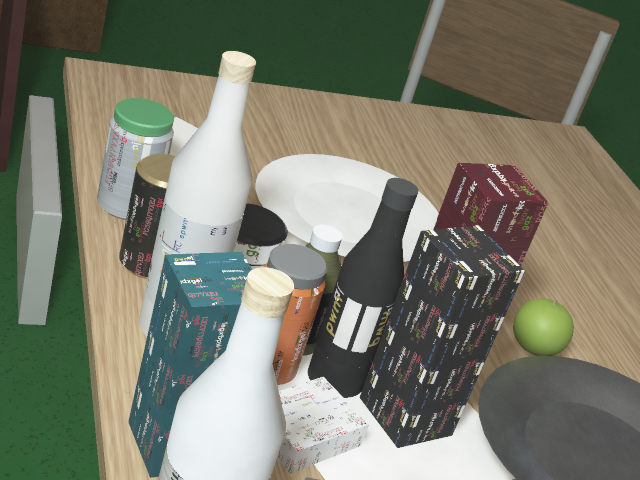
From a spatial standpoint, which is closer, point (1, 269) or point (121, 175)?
point (121, 175)

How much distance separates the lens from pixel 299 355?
1.044 m

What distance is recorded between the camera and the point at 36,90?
3.227 metres

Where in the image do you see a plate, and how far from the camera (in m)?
(334, 198), 1.391 m

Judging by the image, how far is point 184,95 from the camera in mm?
1535

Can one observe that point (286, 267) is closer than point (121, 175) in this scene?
Yes

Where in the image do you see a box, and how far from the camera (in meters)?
(317, 425), 0.981 meters

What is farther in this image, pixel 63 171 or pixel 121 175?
pixel 63 171

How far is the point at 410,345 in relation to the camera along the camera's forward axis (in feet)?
3.268

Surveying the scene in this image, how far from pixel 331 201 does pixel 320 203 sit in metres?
0.019

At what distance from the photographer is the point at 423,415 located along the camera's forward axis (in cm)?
101.5

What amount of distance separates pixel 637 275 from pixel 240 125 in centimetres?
70.0

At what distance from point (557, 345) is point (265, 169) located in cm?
43.8

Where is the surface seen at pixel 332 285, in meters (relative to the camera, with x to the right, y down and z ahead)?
(0.012, 0.045, 1.067)

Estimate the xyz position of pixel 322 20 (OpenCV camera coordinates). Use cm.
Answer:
(1.0, -88.5, 433.2)

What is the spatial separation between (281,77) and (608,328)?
2596mm

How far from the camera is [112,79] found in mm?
1518

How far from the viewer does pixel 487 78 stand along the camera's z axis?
99.85 inches

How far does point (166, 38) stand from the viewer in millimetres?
3789
